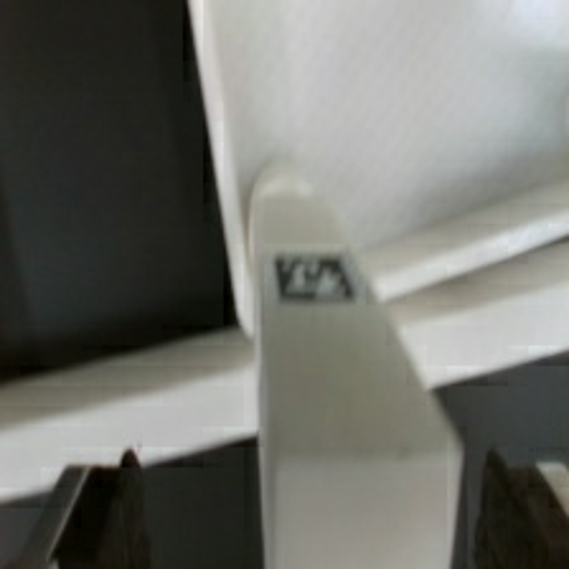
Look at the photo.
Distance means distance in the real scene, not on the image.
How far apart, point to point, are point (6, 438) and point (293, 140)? 154 millimetres
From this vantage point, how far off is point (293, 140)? 195 millimetres
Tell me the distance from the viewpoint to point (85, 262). 201 millimetres
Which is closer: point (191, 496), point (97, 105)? point (97, 105)
